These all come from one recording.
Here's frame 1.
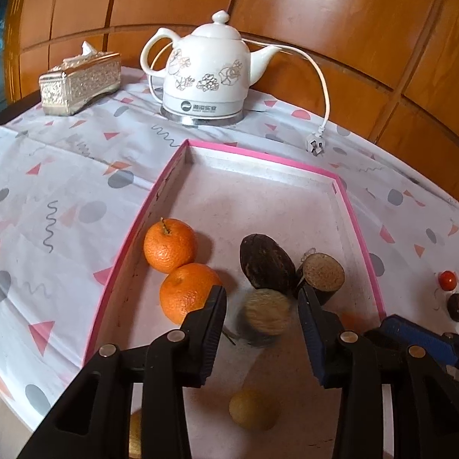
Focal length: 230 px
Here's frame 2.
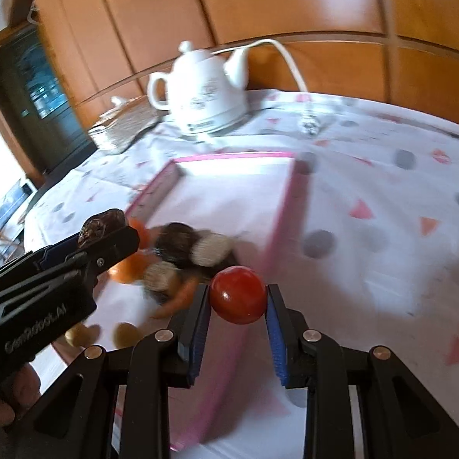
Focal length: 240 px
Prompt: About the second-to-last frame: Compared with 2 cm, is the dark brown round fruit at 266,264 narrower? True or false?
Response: False

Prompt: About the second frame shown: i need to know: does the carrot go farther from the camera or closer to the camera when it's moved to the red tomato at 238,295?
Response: Closer

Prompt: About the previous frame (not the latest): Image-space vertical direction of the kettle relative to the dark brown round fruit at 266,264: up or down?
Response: Up

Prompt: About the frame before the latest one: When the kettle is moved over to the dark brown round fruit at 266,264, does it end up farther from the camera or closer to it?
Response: Closer

